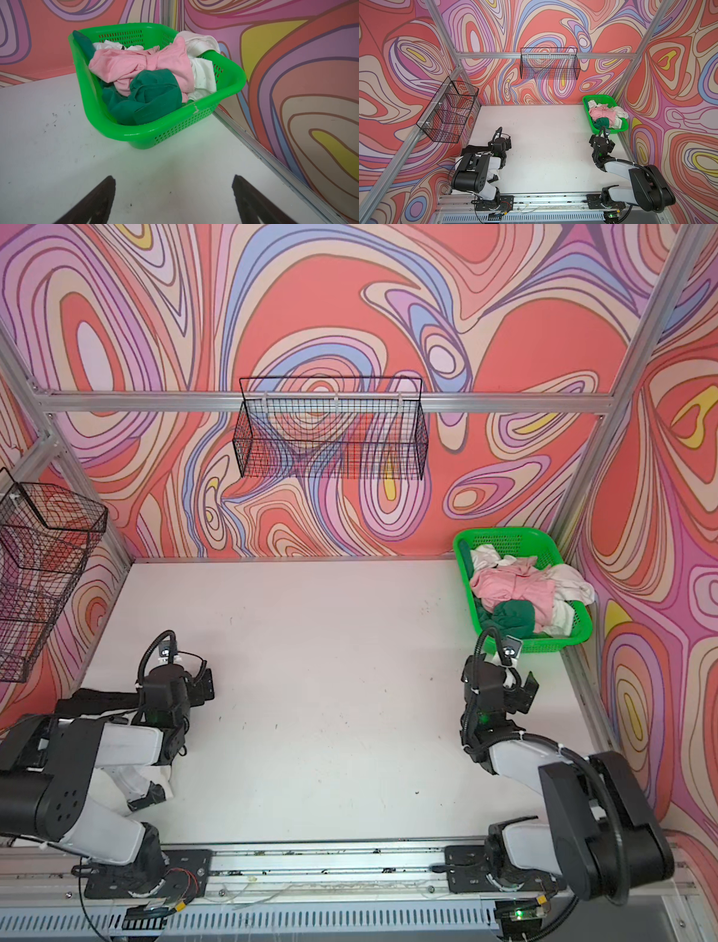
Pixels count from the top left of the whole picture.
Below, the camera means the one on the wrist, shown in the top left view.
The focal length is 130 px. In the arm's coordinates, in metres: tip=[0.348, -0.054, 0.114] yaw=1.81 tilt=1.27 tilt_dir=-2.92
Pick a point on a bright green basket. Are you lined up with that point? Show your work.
Bright green basket: pixel (83, 77)
Going straight down, the gripper lands at: (168, 211)
Offset right in the picture ≈ -0.131 m
Offset up in the picture ≈ 0.136 m
Picture right, in the arm's axes = (cos(yaw), sin(yaw)) = (cos(1.81), sin(1.81)) = (-0.237, 0.972)
Picture up, in the arm's axes = (-sin(yaw), cos(yaw)) = (-0.972, -0.237)
Move = offset right · picture right + offset up · picture up = -0.131 · (-0.237, 0.972) + 0.136 · (-0.972, -0.237) = (-0.101, -0.160) m
Target = tip + move = (0.348, -0.054) + (-0.101, -0.160) = (0.247, -0.214) m
Distance to move = √((-0.101)² + (-0.160)²) = 0.189 m
Lined up (within 0.02 m)? 0.189 ≥ 0.02, so no
